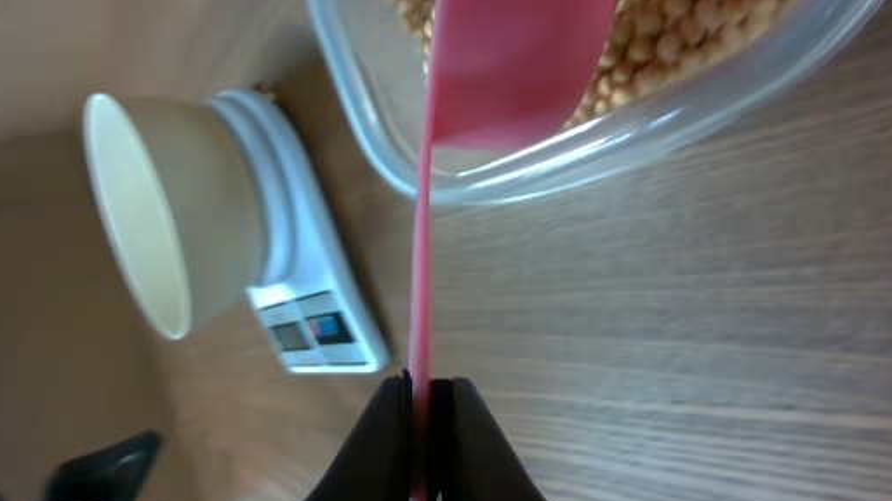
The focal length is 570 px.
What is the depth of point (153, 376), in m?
1.039
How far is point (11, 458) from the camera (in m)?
0.911
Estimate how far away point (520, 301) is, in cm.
26.6
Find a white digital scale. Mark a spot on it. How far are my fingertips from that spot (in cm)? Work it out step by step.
Where the fingertips would meet: pixel (427, 404), depth ≈ 9.5 cm
White digital scale: pixel (305, 294), depth ≈ 39.4 cm
Forward = object depth - fingertip depth = 39.4 - 9.5 = 29.9 cm
Right of the fingertips ≈ -8.6 cm
Down from the fingertips ≈ 3.3 cm
Distance = √(forward² + right² + down²) = √(29.9² + (-8.6)² + 3.3²) = 31.3 cm
